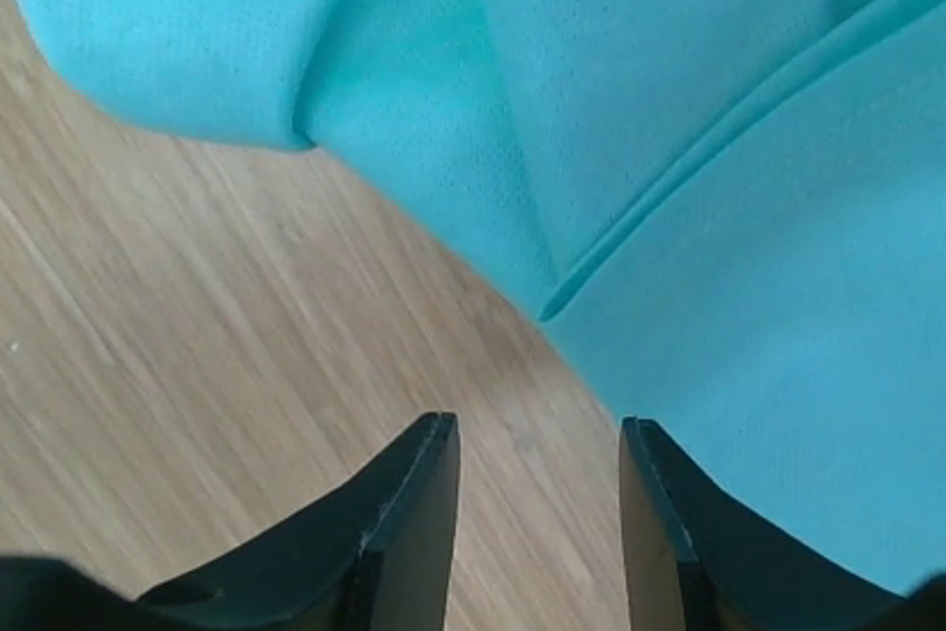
<question>Is the teal t-shirt at 850,109 positioned less than 20 centimetres from the arm's fingertips?</question>
<answer>Yes.</answer>
